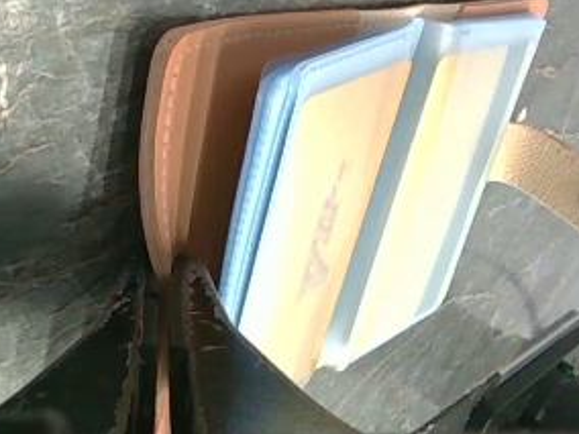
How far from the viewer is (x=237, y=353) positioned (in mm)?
99

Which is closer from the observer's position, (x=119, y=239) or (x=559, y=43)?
(x=119, y=239)

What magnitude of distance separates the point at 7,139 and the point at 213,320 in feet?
0.128

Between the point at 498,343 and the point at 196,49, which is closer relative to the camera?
the point at 196,49

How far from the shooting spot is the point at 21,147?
113 mm

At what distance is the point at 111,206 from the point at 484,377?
0.326m

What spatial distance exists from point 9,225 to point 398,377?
0.217m

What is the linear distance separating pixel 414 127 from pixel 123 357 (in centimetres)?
10.9

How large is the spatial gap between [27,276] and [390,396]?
0.210 m

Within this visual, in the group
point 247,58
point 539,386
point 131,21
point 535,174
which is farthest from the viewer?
point 539,386

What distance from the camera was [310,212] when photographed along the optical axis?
16.6cm

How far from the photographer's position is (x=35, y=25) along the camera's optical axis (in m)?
0.105

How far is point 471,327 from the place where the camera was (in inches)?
14.11

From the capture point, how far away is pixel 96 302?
14.4cm

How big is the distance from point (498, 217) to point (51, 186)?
0.223 meters

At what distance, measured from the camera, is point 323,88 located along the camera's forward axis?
14.7 centimetres

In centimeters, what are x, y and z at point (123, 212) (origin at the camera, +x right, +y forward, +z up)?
(-2.9, 13.8, 0.1)

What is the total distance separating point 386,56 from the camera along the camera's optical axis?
0.168 meters

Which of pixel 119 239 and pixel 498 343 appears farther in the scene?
pixel 498 343

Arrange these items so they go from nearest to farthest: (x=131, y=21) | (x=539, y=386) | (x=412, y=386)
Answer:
1. (x=131, y=21)
2. (x=412, y=386)
3. (x=539, y=386)

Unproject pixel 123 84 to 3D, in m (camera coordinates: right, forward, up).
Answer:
(-0.026, 0.124, 0.021)

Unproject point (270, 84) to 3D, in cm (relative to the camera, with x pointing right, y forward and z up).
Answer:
(-0.3, 13.3, 2.2)

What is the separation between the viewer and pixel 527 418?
47.7cm
